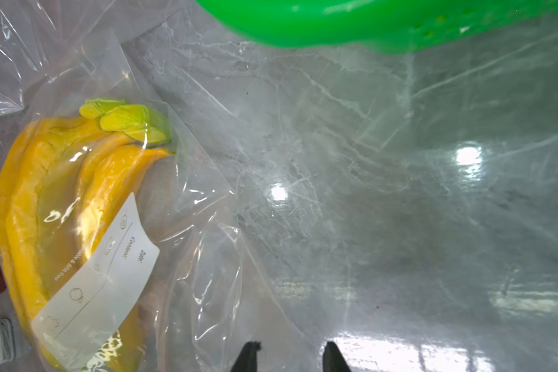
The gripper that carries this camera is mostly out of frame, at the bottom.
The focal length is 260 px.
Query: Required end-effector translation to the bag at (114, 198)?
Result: Left by 12.9 centimeters, up by 1.2 centimeters, forward by 10.6 centimeters.
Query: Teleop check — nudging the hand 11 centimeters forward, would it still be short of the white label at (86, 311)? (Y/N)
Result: N.
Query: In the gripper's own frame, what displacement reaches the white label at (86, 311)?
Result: Left by 14.6 centimeters, down by 5.3 centimeters, forward by 6.9 centimeters.
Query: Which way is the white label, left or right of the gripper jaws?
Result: Left.
